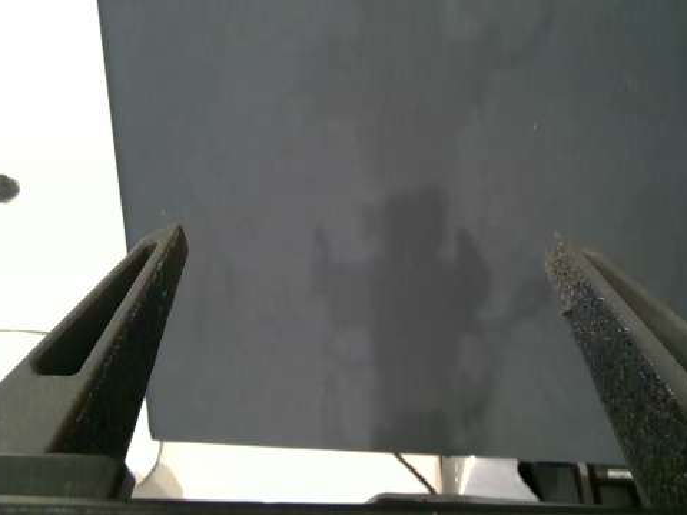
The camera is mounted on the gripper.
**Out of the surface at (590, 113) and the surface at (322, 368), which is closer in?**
the surface at (590, 113)

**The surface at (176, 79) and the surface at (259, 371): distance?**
24.3cm

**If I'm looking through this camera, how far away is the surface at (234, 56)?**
34.7cm

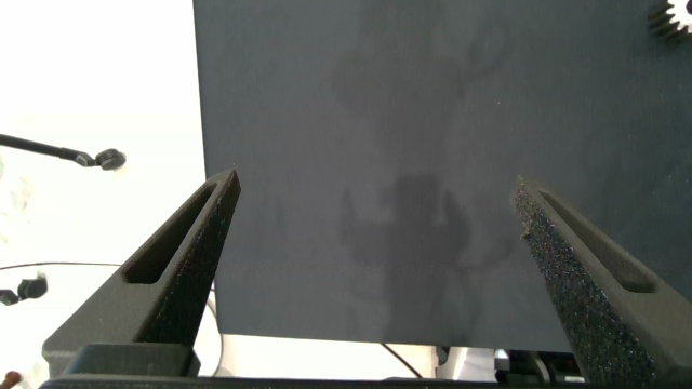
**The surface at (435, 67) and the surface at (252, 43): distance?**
20.0cm

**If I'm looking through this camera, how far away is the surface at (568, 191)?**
34.0cm

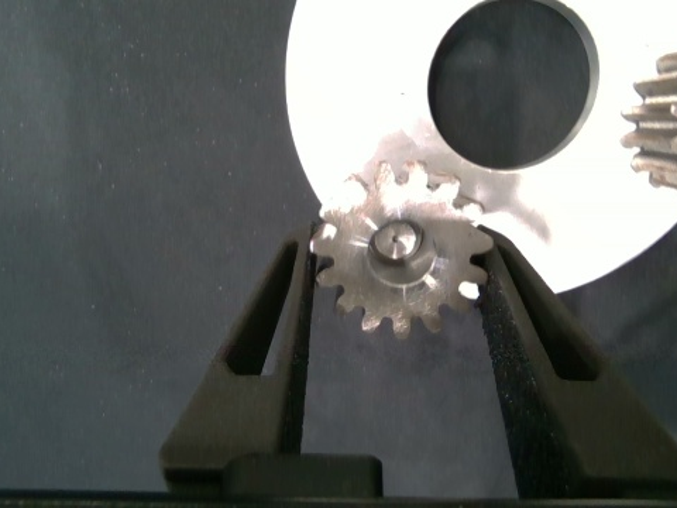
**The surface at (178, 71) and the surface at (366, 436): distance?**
15.5cm

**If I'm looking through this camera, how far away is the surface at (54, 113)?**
16.1cm

